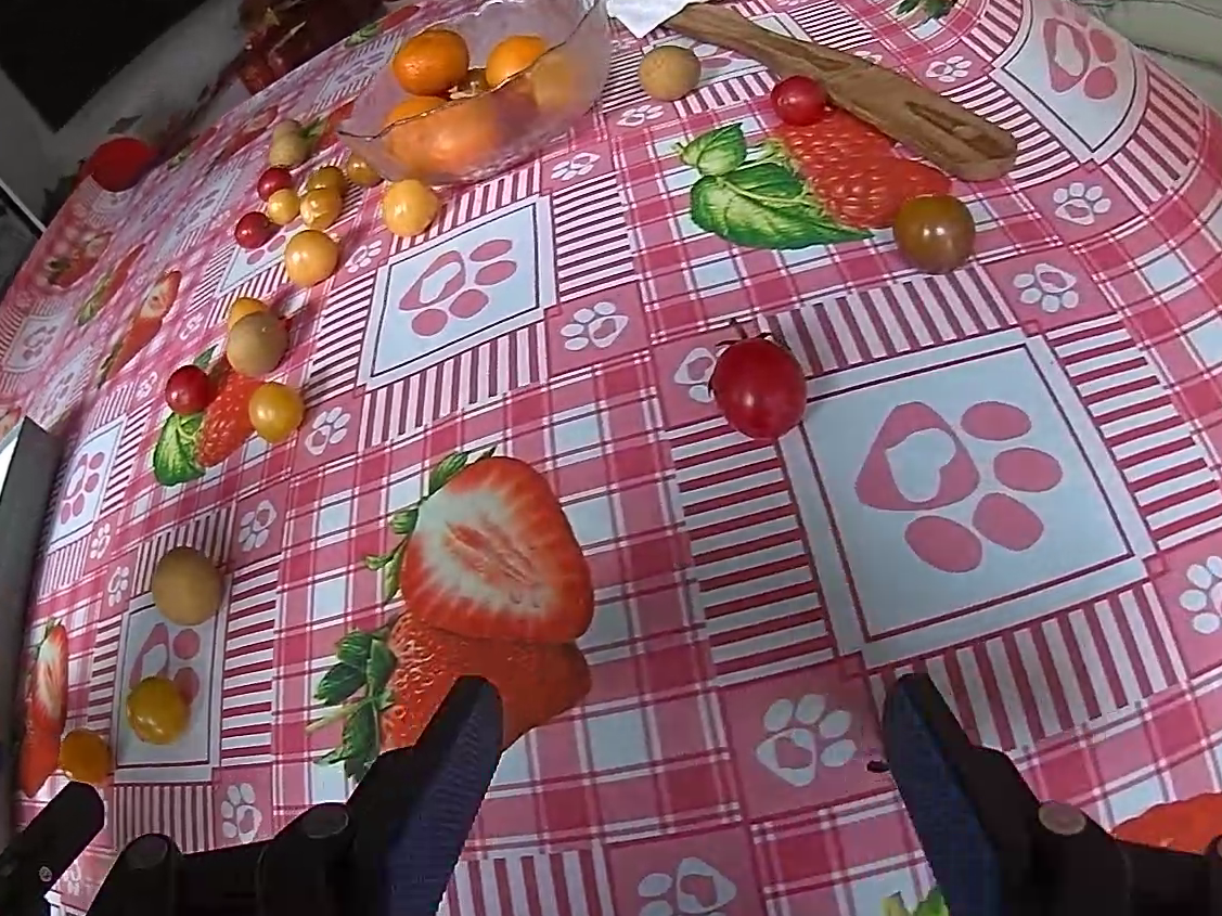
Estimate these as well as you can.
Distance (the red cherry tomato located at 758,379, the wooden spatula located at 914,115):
132 millimetres
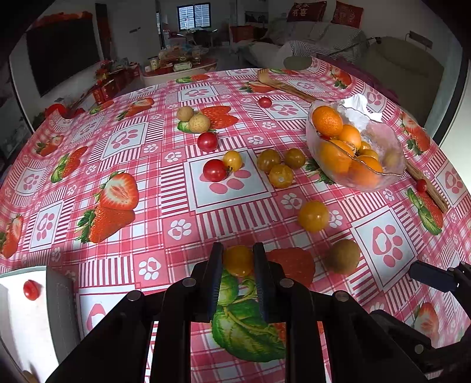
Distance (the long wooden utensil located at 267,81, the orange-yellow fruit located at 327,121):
260 millimetres
